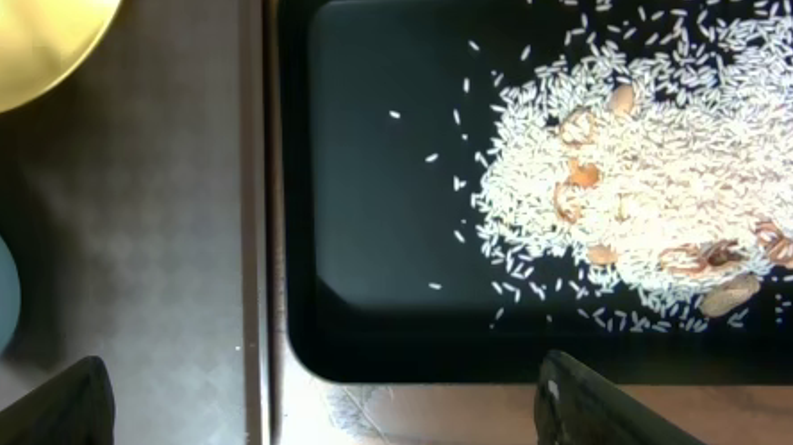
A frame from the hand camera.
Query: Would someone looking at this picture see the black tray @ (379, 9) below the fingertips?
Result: no
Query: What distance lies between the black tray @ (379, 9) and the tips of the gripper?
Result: 8.9 inches
